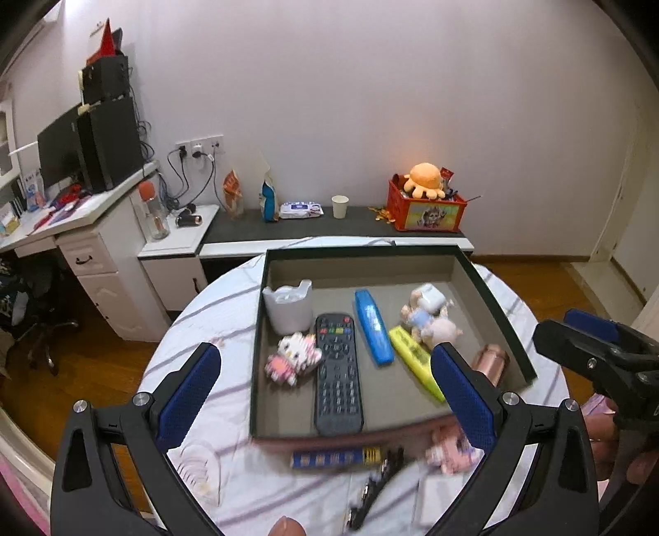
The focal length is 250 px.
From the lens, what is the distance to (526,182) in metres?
1.152

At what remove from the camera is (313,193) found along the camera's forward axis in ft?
3.872

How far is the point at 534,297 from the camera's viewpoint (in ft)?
4.280

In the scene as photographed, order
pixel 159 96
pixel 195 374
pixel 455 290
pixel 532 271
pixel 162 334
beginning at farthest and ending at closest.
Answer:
pixel 532 271 → pixel 162 334 → pixel 159 96 → pixel 455 290 → pixel 195 374

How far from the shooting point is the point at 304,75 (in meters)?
0.820

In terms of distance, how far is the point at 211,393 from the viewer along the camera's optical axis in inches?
9.00

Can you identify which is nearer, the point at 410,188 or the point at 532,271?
the point at 410,188

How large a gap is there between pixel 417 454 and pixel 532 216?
1878mm

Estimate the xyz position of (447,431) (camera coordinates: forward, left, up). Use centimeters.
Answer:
(18.4, -11.7, -15.1)

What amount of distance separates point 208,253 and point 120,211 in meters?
0.423

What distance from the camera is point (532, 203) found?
4.100 ft

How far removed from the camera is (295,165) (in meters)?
1.085

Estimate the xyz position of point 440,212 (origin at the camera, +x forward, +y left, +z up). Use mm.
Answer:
(1014, -514, 258)

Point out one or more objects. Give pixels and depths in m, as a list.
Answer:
- black remote [338,373]: 0.239 m
- tablecloth [231,417]: 0.211 m
- tray [259,330]: 0.239 m
- blue case [372,327]: 0.282 m

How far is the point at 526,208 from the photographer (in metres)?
1.274

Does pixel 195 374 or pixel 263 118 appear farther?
pixel 263 118

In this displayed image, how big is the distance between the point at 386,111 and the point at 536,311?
1489 millimetres

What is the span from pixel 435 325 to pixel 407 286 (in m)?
0.108
